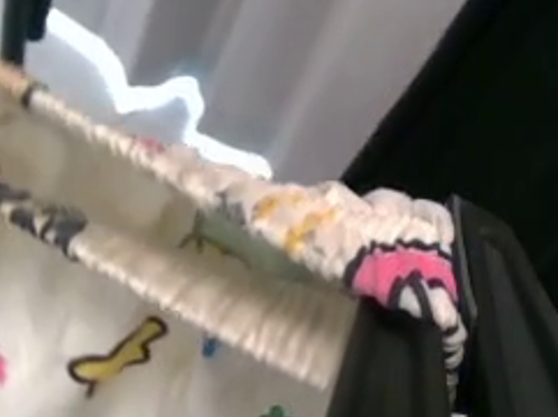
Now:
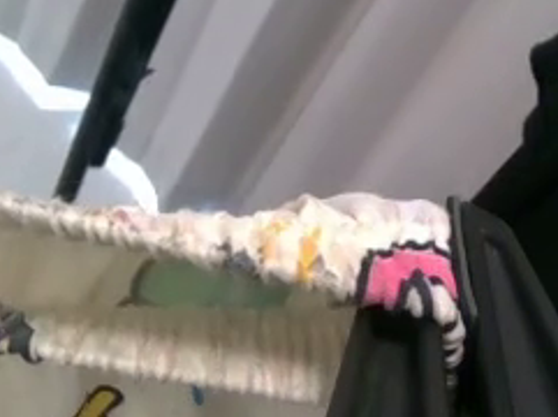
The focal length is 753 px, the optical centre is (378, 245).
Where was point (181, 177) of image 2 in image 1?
[142, 44]
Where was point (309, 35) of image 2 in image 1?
out of view
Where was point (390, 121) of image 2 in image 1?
out of view
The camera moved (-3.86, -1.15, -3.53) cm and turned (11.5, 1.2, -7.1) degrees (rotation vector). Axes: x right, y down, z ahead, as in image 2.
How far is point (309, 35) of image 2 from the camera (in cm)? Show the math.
In image 1: out of view, so can't triangulate
Depth ~ 120.5 cm
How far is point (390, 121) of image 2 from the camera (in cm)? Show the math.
In image 1: out of view, so can't triangulate
Depth ~ 113.3 cm
